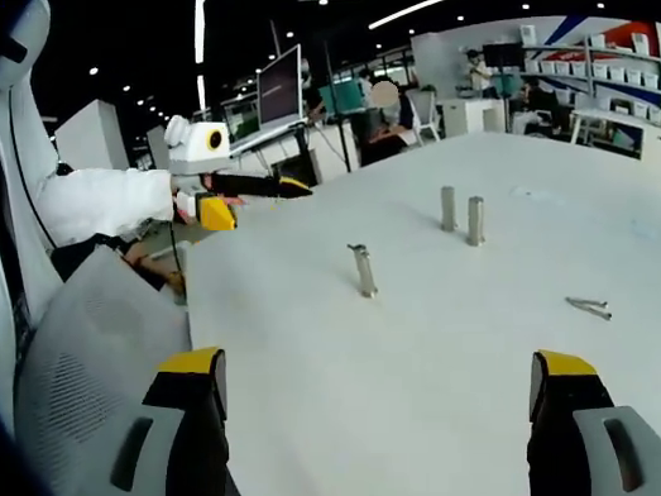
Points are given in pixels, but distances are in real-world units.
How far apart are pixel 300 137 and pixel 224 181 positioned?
2.231ft

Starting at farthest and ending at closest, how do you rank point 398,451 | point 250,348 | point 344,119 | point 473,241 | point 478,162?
point 344,119 > point 478,162 > point 473,241 > point 250,348 > point 398,451

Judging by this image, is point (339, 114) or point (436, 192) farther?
point (339, 114)

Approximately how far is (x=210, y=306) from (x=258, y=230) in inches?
9.08

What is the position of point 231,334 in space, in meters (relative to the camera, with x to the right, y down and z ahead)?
(-0.121, 0.104, 0.301)

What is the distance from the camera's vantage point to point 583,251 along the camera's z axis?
0.236 metres

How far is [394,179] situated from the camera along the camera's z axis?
62.0 centimetres

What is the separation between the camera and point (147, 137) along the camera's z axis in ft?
13.470

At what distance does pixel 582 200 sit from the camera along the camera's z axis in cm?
32.7

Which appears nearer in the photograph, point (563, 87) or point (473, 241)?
point (473, 241)

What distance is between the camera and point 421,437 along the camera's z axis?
15.0 centimetres

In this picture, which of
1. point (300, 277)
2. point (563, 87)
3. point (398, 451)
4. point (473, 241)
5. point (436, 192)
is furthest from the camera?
point (563, 87)

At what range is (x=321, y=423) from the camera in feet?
0.599

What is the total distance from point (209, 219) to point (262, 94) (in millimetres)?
910

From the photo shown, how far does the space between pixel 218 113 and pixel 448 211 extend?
5.121 meters

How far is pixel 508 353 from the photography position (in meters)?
0.181

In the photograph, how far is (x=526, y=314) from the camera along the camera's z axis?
0.672 ft

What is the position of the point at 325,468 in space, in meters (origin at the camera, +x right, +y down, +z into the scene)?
(-0.010, 0.159, 0.147)

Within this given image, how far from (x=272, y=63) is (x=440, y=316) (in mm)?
961

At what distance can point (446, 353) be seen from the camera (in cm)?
20.6

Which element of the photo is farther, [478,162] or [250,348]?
[478,162]

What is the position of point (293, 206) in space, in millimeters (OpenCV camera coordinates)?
(-86, -95, 623)

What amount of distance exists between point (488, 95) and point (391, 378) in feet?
14.122
